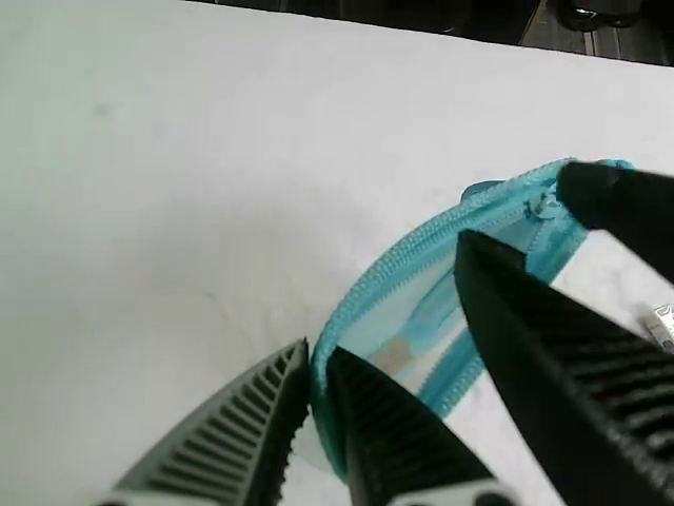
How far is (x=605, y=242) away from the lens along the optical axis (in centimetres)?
36.9

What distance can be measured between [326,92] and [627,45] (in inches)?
49.69

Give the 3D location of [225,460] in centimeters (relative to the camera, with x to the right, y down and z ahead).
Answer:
(-2.2, 4.0, 9.3)

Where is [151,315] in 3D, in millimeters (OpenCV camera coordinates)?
(-133, 43, 341)

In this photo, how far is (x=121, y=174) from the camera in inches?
15.25

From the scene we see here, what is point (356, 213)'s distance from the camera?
0.38m

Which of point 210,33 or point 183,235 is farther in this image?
point 210,33

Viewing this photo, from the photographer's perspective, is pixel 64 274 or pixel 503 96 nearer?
pixel 64 274

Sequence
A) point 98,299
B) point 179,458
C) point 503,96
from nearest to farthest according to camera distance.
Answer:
1. point 179,458
2. point 98,299
3. point 503,96

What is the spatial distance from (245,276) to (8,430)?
0.18 m

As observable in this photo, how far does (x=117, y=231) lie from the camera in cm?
36.7

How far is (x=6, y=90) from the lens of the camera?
1.376 ft

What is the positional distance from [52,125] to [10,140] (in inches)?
1.40

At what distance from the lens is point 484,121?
1.353 ft

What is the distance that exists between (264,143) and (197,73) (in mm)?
99

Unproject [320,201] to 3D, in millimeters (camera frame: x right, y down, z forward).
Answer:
(-13, -43, 380)

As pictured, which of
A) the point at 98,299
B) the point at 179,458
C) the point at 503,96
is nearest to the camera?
the point at 179,458

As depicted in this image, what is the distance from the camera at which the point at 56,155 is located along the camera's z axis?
0.39 m

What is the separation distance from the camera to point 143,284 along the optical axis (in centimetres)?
35.1

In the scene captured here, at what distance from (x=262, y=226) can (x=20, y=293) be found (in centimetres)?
18.1

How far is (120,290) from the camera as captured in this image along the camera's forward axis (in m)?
0.35

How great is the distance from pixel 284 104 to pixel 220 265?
0.515ft

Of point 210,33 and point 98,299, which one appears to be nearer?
point 98,299
